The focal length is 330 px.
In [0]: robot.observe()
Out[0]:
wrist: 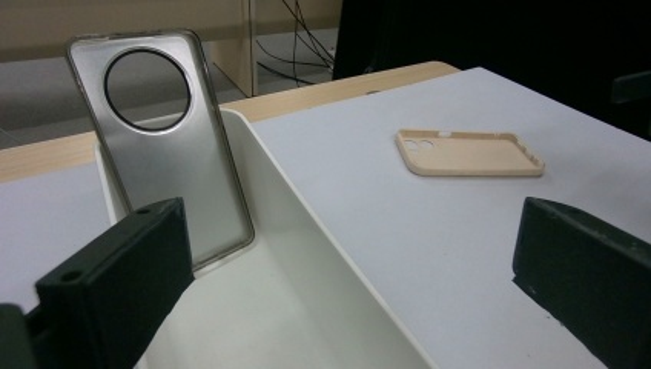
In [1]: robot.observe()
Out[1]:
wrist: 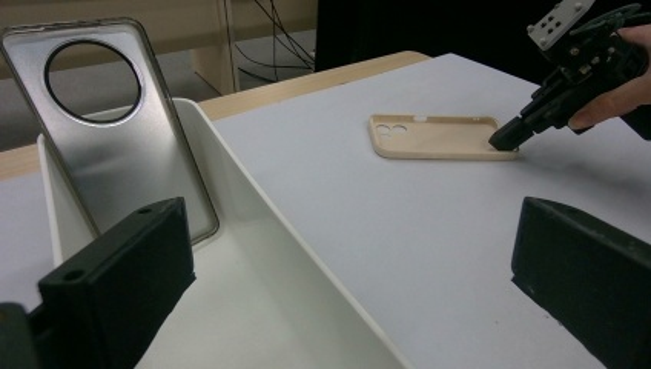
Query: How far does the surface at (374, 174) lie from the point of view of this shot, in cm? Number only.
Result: 34.9
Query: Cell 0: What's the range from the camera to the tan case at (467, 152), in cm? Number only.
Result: 41.7
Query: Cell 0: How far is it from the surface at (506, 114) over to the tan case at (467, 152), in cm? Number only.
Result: 14.9
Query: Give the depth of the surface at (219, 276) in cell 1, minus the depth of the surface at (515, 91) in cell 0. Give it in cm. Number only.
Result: -33.1
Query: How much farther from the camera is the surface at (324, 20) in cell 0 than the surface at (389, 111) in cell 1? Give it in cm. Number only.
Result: 128.7
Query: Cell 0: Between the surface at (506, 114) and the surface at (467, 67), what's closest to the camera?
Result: surface at (506, 114)
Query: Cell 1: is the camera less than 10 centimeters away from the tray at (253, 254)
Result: No.
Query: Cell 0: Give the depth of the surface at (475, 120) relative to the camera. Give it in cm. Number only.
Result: 48.4
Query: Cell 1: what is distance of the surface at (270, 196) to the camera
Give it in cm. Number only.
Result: 31.4
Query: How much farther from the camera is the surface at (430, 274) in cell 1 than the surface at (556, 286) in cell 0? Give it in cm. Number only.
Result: 17.9
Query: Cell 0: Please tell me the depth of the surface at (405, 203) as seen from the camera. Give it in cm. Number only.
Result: 33.5
